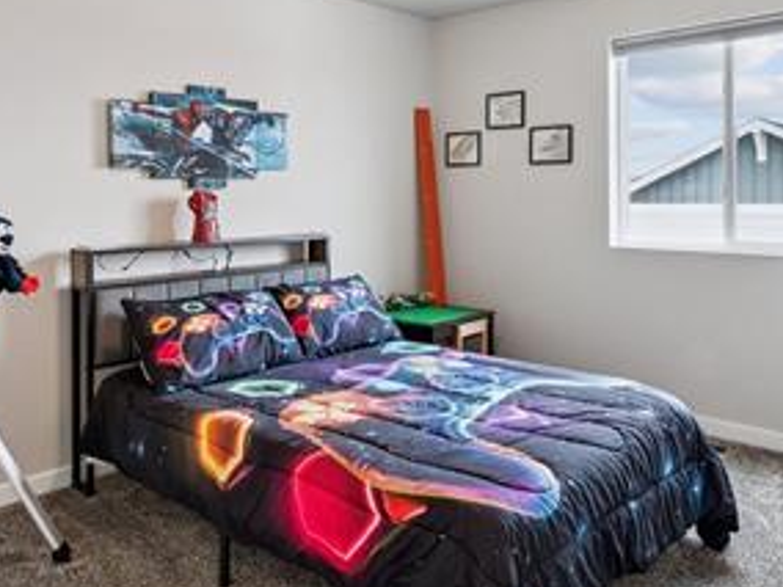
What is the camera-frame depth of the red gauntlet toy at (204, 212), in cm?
327.5
